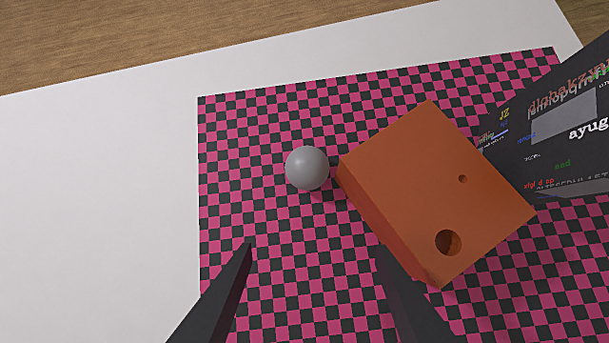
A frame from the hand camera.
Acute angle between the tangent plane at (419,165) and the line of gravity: 90 degrees
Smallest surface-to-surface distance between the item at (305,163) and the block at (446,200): 0.6 centimetres
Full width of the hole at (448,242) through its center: 1.6 centimetres
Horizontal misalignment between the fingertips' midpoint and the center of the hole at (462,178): 10.9 centimetres
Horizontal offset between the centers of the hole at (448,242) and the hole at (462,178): 4.3 centimetres
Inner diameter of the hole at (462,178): 0.6 centimetres
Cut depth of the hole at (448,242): 1.5 centimetres
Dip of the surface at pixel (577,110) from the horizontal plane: 90 degrees
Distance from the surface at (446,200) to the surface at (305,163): 10.2 centimetres
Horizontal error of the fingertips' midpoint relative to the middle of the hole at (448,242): 8.4 centimetres
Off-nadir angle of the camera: 15 degrees
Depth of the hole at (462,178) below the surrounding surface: 0.4 centimetres
